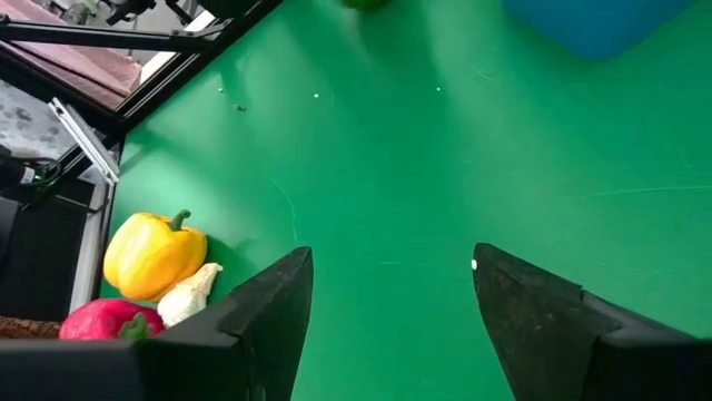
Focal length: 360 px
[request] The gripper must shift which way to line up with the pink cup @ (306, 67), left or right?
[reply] Not visible.
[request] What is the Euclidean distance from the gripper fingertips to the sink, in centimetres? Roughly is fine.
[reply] Sink not visible.
